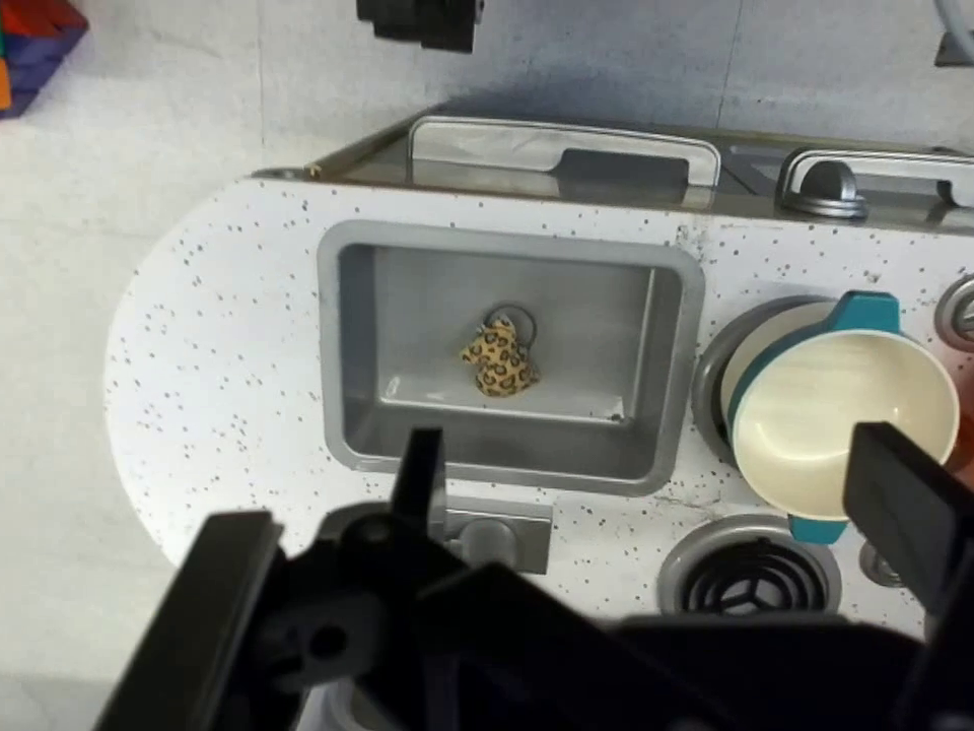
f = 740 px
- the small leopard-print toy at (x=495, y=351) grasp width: 4 cm
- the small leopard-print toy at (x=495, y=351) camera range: 60 cm
